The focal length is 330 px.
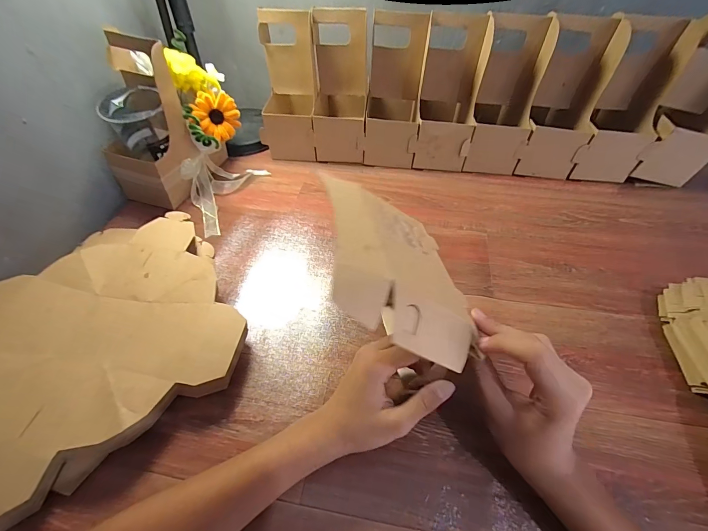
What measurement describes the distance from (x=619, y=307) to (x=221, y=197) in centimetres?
62.0

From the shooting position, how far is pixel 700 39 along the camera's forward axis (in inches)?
19.68

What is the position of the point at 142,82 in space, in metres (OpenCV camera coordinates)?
(-0.334, -0.290, 0.533)

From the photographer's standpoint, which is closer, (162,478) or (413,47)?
(162,478)

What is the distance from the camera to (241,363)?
38.0 centimetres

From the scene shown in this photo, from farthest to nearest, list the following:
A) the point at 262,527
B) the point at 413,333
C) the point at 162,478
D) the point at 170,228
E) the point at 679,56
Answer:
1. the point at 679,56
2. the point at 170,228
3. the point at 162,478
4. the point at 262,527
5. the point at 413,333

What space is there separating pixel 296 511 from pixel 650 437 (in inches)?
13.52

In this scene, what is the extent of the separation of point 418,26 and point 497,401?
58.0 cm

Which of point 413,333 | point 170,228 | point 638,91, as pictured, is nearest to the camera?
point 413,333

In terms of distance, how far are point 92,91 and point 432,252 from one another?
0.56 m

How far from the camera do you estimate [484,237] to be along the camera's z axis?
517 millimetres

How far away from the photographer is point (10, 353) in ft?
1.15

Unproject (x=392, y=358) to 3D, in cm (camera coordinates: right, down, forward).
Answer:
(3.4, 8.3, 29.6)

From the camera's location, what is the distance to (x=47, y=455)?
0.939ft

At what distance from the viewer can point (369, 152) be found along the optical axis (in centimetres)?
63.6

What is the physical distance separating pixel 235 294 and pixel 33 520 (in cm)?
26.9

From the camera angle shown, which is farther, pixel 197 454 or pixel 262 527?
pixel 197 454

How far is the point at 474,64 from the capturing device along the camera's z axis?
1.916 feet

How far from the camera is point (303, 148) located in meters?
0.65

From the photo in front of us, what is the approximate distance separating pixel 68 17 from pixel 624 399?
83.2 cm

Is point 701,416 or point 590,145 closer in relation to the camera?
point 701,416

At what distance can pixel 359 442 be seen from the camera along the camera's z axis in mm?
282

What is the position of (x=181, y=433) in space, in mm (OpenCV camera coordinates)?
(-172, 168, 333)
